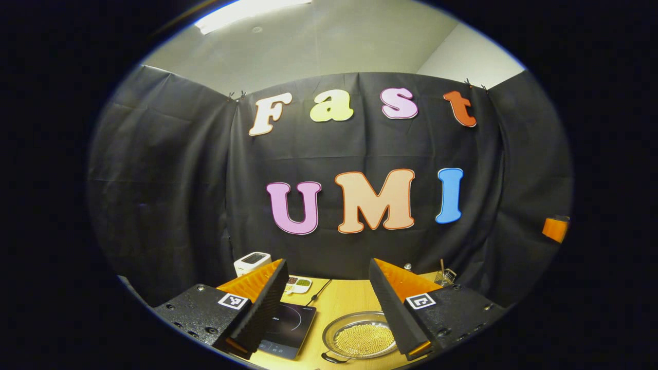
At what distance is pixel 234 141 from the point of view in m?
0.936

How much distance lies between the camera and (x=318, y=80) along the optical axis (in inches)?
30.81

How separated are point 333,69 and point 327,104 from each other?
32.5 cm

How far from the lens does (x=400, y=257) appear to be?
0.681 metres

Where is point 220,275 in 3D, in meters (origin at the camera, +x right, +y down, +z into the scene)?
(-0.736, 0.672, 0.779)

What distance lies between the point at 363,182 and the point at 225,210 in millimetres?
888

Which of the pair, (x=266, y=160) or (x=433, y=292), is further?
(x=266, y=160)

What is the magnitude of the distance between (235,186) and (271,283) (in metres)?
0.991

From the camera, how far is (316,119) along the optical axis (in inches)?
30.33

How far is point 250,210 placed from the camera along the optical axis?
0.880 m

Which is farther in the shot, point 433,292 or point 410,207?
point 410,207

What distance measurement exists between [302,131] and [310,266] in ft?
2.681

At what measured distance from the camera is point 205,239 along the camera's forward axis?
29.74 inches

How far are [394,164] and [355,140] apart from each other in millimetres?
210

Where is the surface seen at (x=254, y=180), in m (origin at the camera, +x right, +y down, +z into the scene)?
(-0.426, -0.050, 0.874)

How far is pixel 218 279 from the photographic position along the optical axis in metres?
0.750

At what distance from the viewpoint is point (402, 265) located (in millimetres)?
680

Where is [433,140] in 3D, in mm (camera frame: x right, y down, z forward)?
(484, -249, 621)

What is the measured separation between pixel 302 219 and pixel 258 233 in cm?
31.3

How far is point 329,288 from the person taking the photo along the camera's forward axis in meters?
0.679
